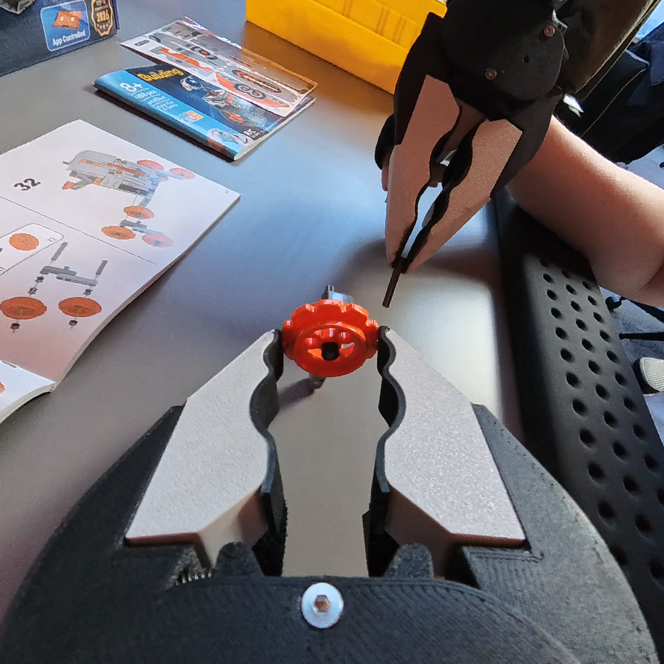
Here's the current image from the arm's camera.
sensor-to-grey desk at 313,201 distance (centimeters): 30.2
distance camera to the spot at 325,551 (centimeters): 14.1
lens-to-toothed orange plastic wheel at 330,344 distance (centimeters): 13.5
the spot at 161,407 z-depth (centimeters): 15.9
the spot at 84,60 depth (from camera) (centimeters): 32.2
the spot at 581,291 camera range (centimeters): 30.8
the spot at 662,286 depth (from camera) (centimeters): 35.3
the spot at 97,500 camera depth (centimeters): 6.6
